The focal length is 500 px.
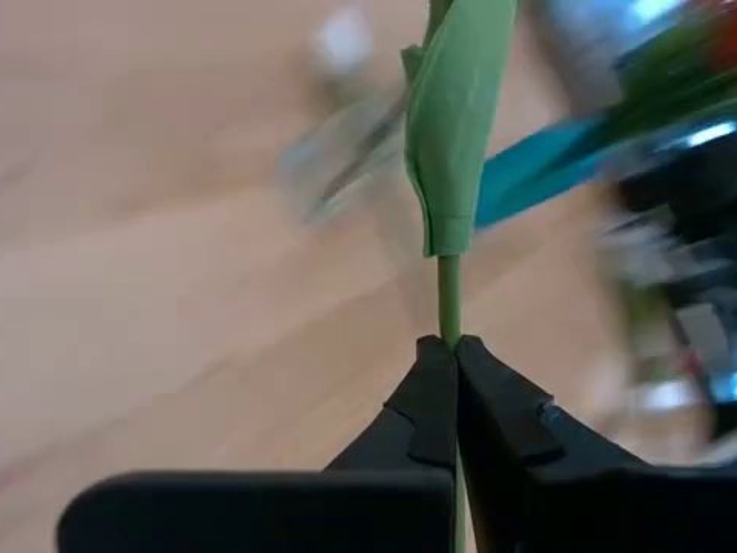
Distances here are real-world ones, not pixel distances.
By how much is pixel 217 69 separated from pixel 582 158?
271 mm

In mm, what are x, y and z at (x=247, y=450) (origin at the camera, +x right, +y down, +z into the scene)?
(-65, 94, 273)

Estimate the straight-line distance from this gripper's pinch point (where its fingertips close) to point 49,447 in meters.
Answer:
0.198

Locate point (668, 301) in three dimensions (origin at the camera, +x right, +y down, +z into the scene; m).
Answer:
(0.450, 0.038, 0.714)

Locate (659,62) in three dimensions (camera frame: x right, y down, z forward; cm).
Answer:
(19.7, -14.5, 32.3)

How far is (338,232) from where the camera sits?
35.2 cm

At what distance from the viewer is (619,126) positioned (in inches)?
13.87

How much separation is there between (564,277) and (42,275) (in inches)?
18.53

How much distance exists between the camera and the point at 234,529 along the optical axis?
0.117ft

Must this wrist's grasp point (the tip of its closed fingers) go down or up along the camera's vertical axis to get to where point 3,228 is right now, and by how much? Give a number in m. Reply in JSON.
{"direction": "up", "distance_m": 0.042}

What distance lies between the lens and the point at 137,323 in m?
0.256

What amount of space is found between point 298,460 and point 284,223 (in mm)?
145

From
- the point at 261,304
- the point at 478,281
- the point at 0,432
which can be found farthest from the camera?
the point at 478,281

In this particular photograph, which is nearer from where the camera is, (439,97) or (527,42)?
(439,97)

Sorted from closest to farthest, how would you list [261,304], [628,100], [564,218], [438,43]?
[438,43]
[261,304]
[628,100]
[564,218]

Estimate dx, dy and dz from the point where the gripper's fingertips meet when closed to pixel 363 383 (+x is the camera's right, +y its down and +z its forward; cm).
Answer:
(-2.1, 5.1, 22.3)

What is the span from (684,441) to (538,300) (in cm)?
34.4

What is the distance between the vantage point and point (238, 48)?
34.0cm

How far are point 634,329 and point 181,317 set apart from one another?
561mm

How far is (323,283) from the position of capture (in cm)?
33.2

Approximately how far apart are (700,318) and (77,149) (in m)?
0.817

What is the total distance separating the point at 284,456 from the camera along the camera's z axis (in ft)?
0.934

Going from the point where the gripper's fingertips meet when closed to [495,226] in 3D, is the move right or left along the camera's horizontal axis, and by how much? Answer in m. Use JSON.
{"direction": "right", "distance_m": 0.106}

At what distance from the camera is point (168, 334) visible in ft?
0.864

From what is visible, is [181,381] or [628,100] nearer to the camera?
[181,381]

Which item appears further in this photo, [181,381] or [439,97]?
[181,381]

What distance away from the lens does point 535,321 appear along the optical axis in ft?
1.564
